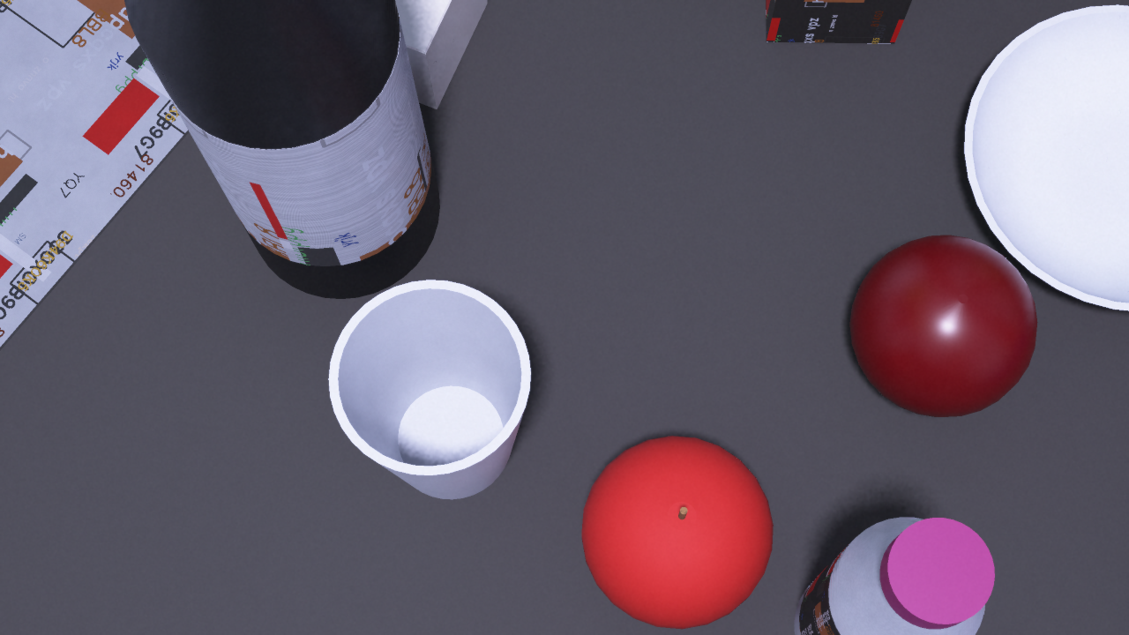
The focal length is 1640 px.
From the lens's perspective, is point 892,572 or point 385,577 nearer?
point 892,572

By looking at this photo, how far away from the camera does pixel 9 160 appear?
1593mm

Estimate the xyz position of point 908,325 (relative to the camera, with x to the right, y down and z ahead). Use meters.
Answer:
(0.120, 0.003, 0.572)

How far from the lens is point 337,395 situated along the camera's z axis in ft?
1.745

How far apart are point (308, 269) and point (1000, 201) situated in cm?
26.7

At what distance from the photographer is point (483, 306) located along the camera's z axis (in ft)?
1.778

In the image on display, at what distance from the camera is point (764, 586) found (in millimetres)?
606

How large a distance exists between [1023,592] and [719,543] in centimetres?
13.1

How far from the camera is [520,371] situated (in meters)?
0.536

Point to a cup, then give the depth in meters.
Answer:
(432, 385), 0.622 meters

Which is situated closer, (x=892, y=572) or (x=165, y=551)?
(x=892, y=572)

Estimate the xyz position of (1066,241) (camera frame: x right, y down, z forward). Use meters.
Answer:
(0.196, -0.030, 0.640)

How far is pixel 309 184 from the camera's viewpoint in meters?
0.526

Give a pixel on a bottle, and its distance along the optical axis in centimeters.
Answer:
(901, 582), 46.0 centimeters

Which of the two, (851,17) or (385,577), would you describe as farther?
(851,17)

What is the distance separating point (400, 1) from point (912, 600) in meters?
0.302

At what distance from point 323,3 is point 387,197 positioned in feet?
0.414

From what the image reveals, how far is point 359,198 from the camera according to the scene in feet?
1.808

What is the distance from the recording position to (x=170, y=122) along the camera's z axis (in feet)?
5.260
